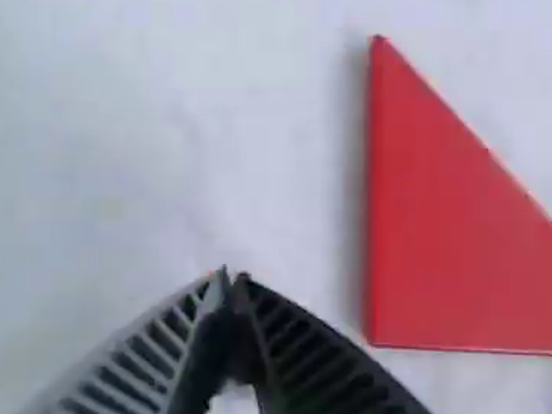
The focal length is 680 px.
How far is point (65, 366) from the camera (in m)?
0.141
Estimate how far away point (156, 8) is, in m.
0.151
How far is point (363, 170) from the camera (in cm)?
15.1
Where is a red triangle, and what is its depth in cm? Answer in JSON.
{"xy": [473, 270], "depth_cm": 14.3}
